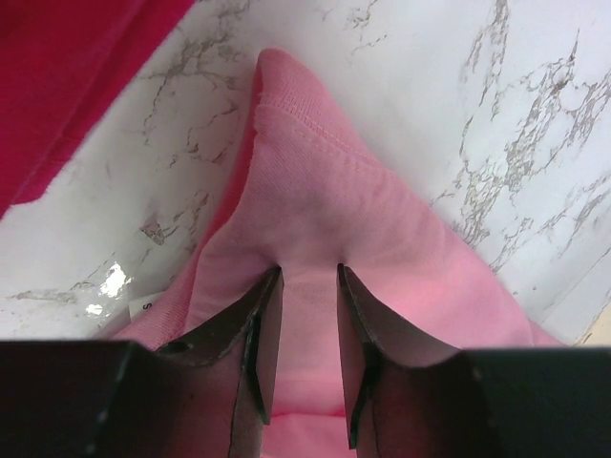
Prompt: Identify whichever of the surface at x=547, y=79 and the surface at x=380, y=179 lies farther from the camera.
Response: surface at x=547, y=79

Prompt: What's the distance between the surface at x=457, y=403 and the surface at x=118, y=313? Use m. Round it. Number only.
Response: 0.13

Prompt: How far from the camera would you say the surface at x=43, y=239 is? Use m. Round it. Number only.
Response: 0.11

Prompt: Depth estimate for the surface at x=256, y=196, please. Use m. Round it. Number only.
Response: 0.12

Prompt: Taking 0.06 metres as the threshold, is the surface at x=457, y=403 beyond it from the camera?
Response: no

